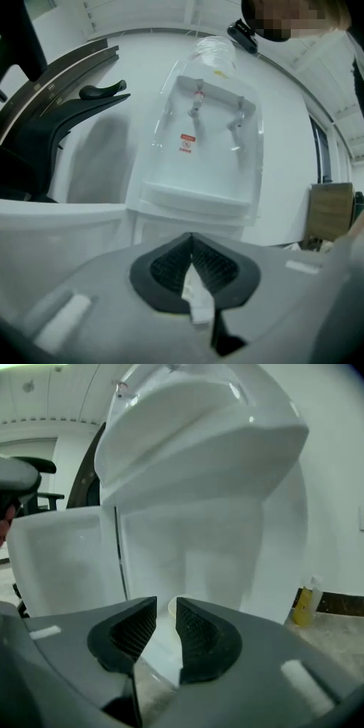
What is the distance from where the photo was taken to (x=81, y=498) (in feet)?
2.352

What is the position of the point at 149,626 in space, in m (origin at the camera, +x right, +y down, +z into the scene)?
(-0.026, 0.070, 0.082)

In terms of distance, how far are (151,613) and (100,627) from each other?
0.164 feet

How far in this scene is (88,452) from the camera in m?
0.669

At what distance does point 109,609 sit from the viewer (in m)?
0.061

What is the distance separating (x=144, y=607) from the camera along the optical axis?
0.075m

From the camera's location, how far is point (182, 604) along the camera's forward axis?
9.2 centimetres

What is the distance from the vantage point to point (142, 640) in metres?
0.070

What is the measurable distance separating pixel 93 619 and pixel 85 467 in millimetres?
1333

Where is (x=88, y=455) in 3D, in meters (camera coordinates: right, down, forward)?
(-0.905, -0.903, 0.673)

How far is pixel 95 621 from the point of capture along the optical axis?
0.146 ft

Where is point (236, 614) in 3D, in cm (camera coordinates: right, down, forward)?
(4.1, 5.1, 7.2)

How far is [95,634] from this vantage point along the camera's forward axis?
0.036m

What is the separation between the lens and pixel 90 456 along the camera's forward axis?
0.689m

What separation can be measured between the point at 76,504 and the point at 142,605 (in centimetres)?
116.7
